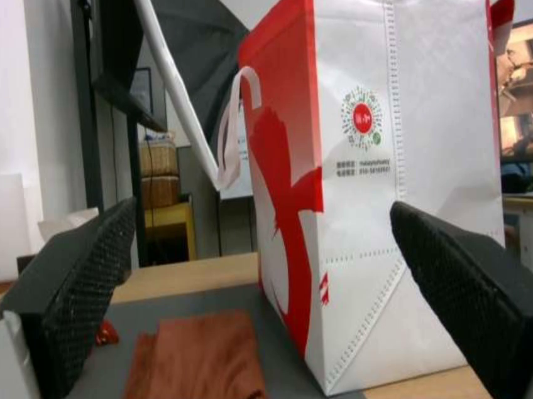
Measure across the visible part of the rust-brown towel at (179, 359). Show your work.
True span ≈ 14.7 cm
Edge pixels: (132, 361), (257, 356)
Span in the image = √((257 - 132)² + (361 - 356)²) = 125 px
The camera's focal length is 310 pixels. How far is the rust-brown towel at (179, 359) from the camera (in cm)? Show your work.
Depth = focal length · true span / span in the image = 310 · 14.7 / 125 = 36.5 cm
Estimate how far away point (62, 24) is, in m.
1.004
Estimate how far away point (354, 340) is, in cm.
29.4
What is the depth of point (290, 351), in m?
0.374
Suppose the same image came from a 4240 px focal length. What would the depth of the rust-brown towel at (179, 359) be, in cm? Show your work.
Depth = focal length · true span / span in the image = 4240 · 14.7 / 125 = 498.6 cm
